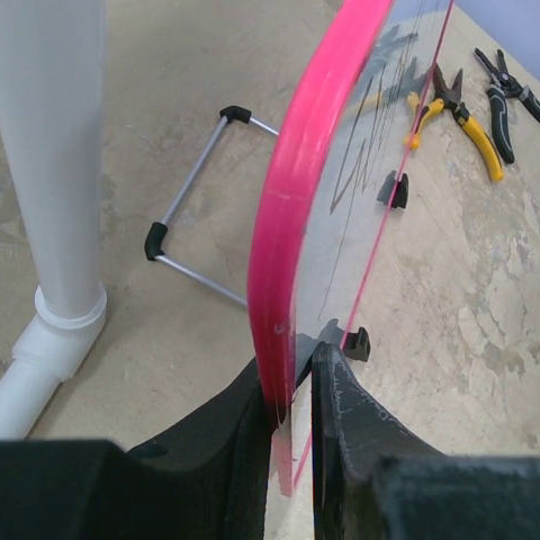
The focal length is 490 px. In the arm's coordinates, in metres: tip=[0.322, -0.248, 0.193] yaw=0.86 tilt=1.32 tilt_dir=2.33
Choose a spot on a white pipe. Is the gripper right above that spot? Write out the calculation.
White pipe: at (39, 36)
Where the gripper would land: (200, 432)
Gap right in the image ≈ -0.079 m
Gap up in the image ≈ 0.048 m
Image right, in the arm's axes = (cos(yaw), sin(yaw)) = (cos(0.86), sin(0.86)) = (0.652, 0.758)
Image up, in the arm's axes = (-sin(yaw), cos(yaw)) = (-0.758, 0.652)
Move = gap right * image right + gap up * image up = -0.079 * (0.652, 0.758) + 0.048 * (-0.758, 0.652) = (-0.088, -0.029) m
Target = tip + move = (0.322, -0.248) + (-0.088, -0.029) = (0.234, -0.277) m
Length of the move = sqrt((-0.088)^2 + (-0.029)^2) = 0.093 m
Lined up (within 0.02 m)? 0.093 >= 0.02, so no
